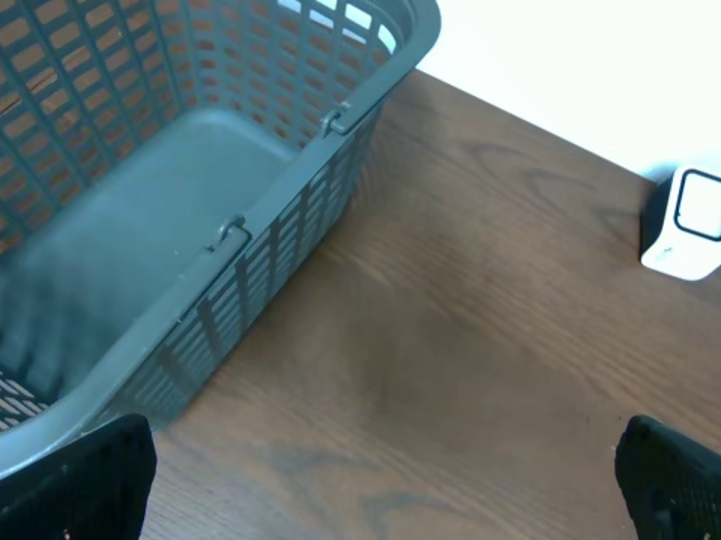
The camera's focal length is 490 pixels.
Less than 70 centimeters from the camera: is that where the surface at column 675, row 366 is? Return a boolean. True
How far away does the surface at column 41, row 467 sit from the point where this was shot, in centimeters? 7.4 centimeters.
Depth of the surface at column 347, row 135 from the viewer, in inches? 11.7 inches.
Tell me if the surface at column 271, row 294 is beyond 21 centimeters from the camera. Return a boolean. True
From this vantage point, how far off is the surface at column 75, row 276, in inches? 19.4 inches.
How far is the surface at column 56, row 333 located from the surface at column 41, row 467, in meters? 0.457 meters.
